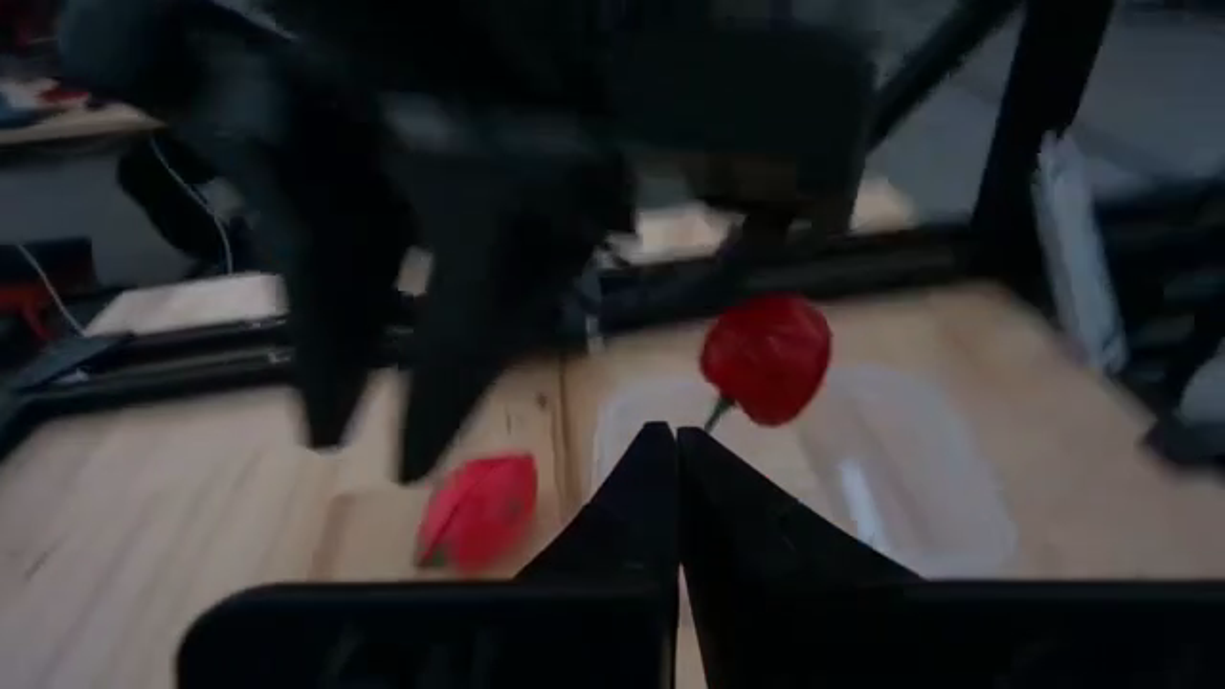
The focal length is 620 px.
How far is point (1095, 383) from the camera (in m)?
0.37
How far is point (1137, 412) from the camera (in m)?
0.35
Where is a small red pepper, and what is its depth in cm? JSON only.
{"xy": [483, 504], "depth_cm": 29.9}
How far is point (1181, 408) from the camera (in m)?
0.34
